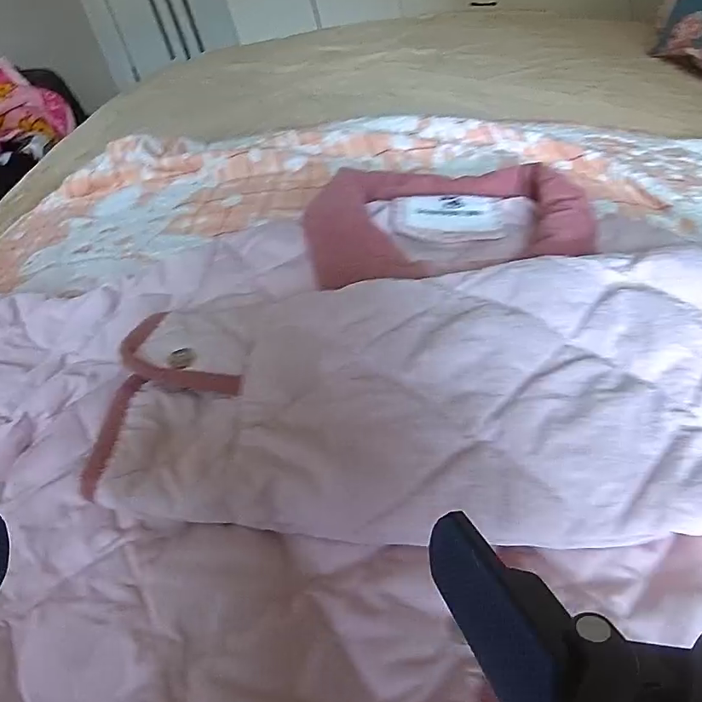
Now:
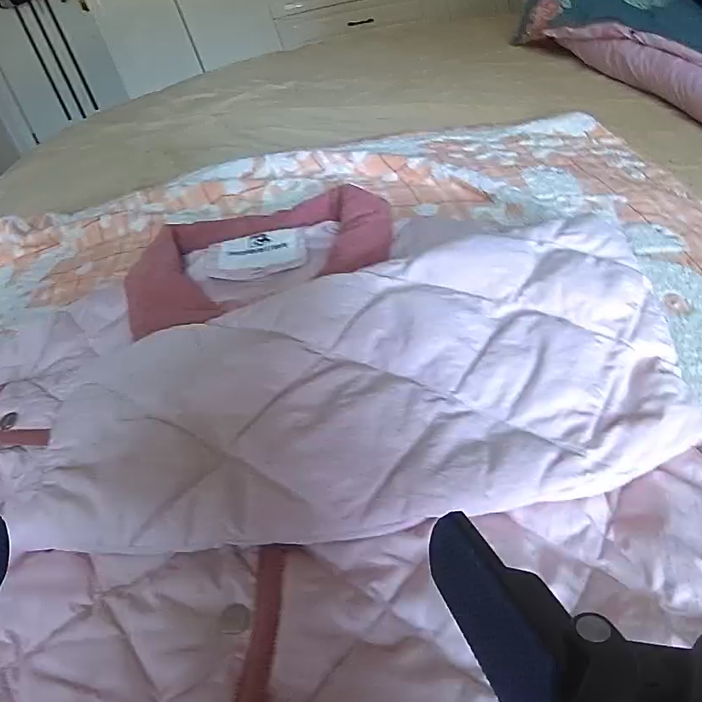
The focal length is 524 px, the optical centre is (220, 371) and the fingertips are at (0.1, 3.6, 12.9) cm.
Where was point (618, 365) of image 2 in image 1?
out of view
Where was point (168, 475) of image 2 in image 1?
[409, 451]
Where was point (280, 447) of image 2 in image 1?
[538, 437]
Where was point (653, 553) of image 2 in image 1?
out of view
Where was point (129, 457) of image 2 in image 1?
[358, 423]
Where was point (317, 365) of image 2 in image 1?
[562, 351]
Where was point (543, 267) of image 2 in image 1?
out of view
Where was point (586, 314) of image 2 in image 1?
out of view
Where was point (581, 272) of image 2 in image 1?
out of view
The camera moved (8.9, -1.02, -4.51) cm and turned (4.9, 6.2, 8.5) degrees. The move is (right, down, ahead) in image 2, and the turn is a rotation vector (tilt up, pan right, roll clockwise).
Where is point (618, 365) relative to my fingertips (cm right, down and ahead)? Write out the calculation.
Match in image 1: out of view, so can't triangulate
Estimated depth: about 21.0 cm
Right of the camera: about 20.3 cm
Down from the camera: about -0.3 cm
From the fingertips = (right, down, depth) - fingertips = (20.3, -0.3, 21.0) - (0.1, 3.6, 12.9) = (20.2, -3.9, 8.1) cm
Would closing now pinch that exact spot? no
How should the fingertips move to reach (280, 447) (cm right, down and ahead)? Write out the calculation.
Match in image 1: (538, 437)
Lens distortion: too large to triangulate
Estimated depth: about 24.4 cm
Right of the camera = (x - centre x) * depth / focal length = (280 - 220) * 24.4 / 524 = 2.8 cm
Down from the camera = (y - centre y) * depth / focal length = (447 - 371) * 24.4 / 524 = 3.5 cm
From the fingertips = (right, down, depth) - fingertips = (2.8, 3.5, 24.4) - (0.1, 3.6, 12.9) = (2.7, -0.1, 11.5) cm
Would closing now pinch that exact spot? no
